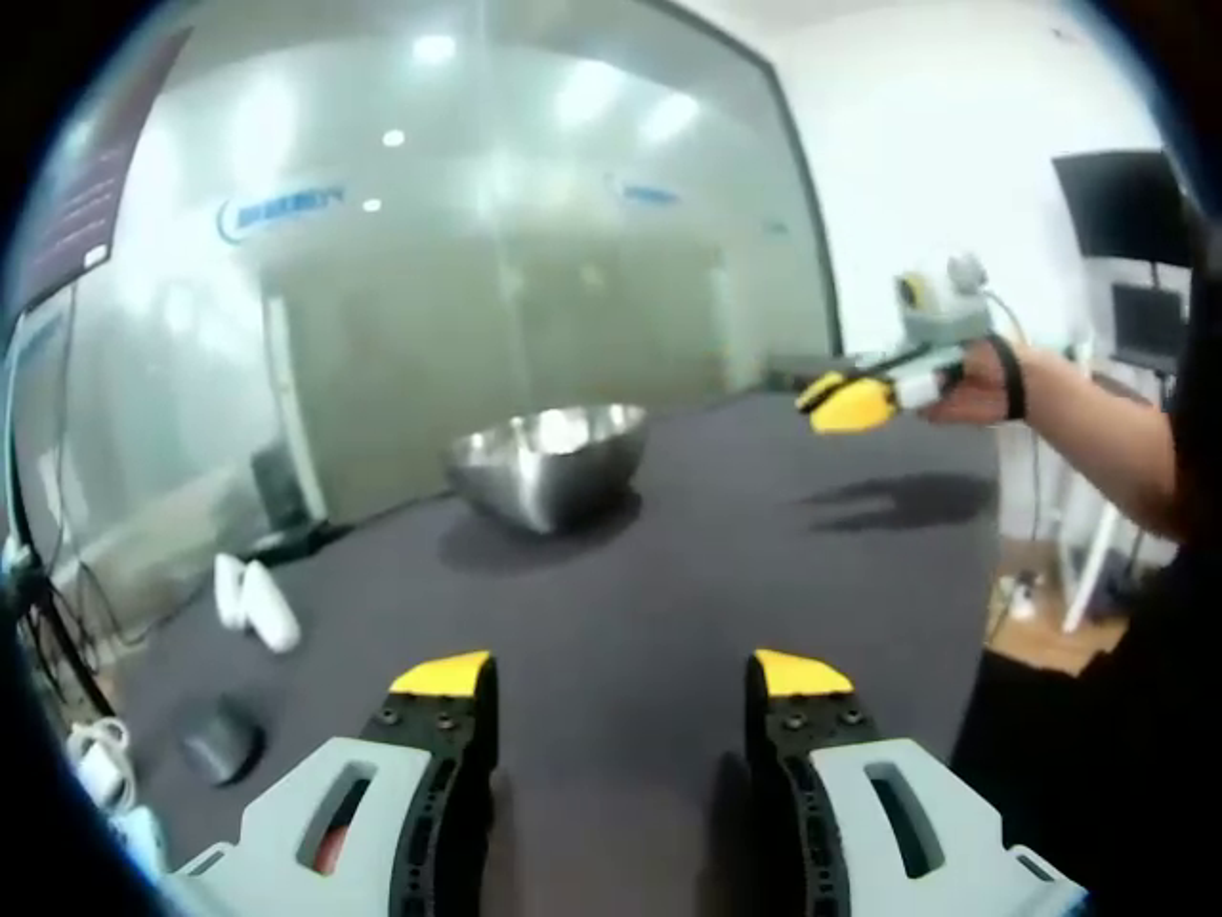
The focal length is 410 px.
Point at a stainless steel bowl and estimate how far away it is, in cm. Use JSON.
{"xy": [550, 463], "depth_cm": 28.3}
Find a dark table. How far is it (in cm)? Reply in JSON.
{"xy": [764, 574], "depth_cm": 24.3}
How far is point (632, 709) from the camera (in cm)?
16.0
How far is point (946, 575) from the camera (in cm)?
18.4
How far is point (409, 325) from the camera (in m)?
0.58
